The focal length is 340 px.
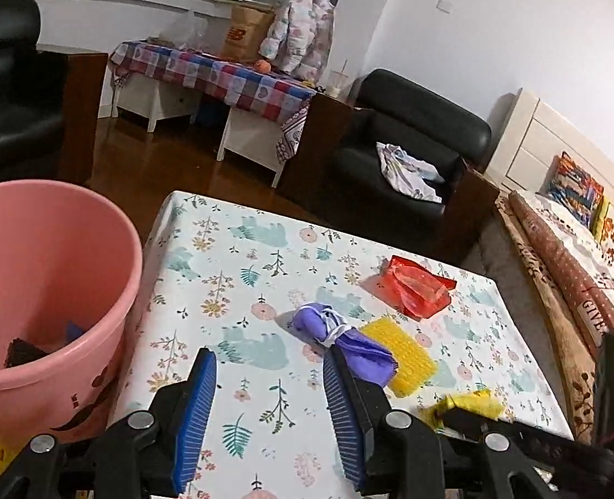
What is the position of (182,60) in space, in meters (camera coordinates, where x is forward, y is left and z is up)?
(1.532, 0.634, 1.027)

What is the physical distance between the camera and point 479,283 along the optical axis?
1.682ft

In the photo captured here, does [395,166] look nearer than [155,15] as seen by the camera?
Yes

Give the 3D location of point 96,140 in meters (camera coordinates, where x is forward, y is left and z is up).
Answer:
(1.500, 1.100, 0.602)

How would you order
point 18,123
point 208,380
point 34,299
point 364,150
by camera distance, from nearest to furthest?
point 208,380 → point 34,299 → point 18,123 → point 364,150

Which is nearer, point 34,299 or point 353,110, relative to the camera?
point 34,299

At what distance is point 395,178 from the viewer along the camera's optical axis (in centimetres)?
139.6

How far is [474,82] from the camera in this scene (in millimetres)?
1710

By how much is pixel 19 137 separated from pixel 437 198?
1575 mm

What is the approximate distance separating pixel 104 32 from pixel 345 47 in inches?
56.36

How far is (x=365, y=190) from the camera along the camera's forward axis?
143.7 centimetres

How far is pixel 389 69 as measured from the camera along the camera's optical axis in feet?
6.10

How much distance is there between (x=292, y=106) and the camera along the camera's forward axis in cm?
148.2

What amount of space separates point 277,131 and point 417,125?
777 mm

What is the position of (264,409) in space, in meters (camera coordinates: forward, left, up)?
(0.216, 0.028, -0.110)

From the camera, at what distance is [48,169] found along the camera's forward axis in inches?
35.82

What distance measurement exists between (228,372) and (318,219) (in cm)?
137.6

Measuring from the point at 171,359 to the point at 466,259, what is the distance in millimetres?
1451

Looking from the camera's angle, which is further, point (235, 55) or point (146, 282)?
point (235, 55)

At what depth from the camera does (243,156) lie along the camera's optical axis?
1905 mm

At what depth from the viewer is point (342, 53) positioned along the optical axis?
180.9cm

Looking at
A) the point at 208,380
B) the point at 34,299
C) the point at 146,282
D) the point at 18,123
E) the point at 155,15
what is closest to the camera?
the point at 208,380

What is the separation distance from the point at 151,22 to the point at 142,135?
825 mm
